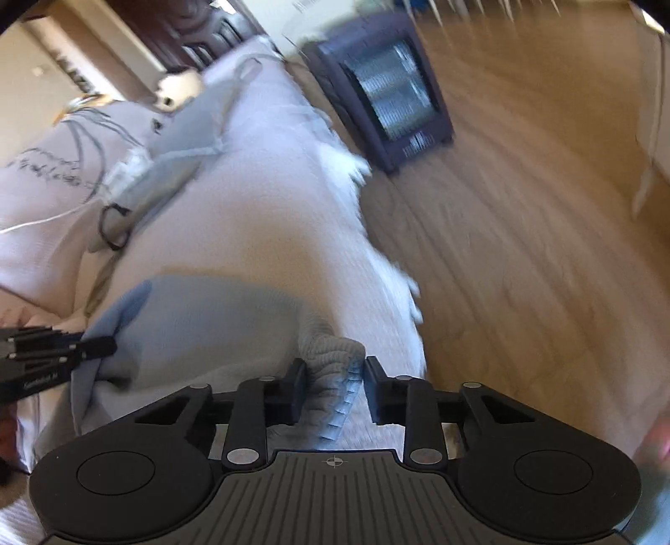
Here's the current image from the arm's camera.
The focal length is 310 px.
- How far does the dark space heater seen at x=392, y=95 lie from the point of view of this shot (cm)? Tell me briefly.
- Approximately 65.1 cm.
- what depth is the wooden floor seen at x=522, y=250 at
[cm] Tell me briefly.
- About 54.0 cm.
- How far back from the lens is pixel x=538, y=199 (cm)? Tell me briefly.
- Close to 57.5 cm.
- What is the true 3D distance from the dark space heater seen at x=392, y=95 to the wooden floor seen at x=522, y=250 (cm)? Tell me briefly.
- The distance is about 47.3 cm.
- How far is pixel x=539, y=98 from pixel x=502, y=373 (cm)? Tell me briefly.
- Around 91.2 cm, point to point.
- Give me the range from the camera to pixel x=234, y=187. [cm] Tell me briefly.
- Looks like 30.2 cm.
